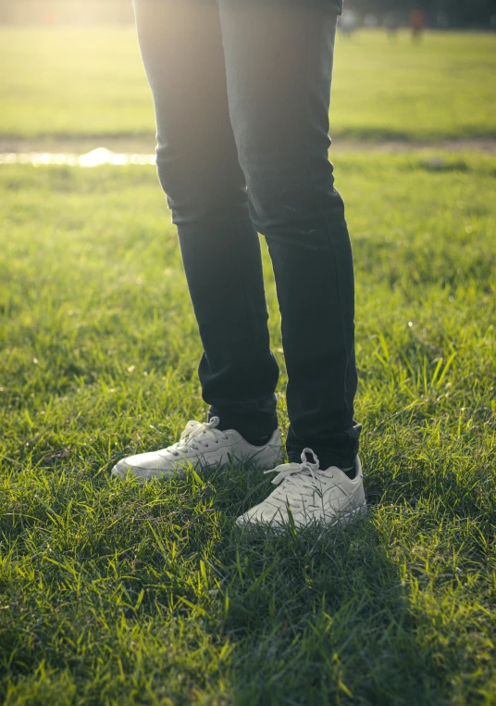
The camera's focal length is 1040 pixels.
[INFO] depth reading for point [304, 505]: 1.52m
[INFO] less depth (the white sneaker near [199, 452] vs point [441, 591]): point [441, 591]
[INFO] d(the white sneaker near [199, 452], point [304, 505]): 0.24m
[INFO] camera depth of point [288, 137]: 1.42m
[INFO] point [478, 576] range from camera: 1.44m
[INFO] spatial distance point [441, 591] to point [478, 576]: 0.07m
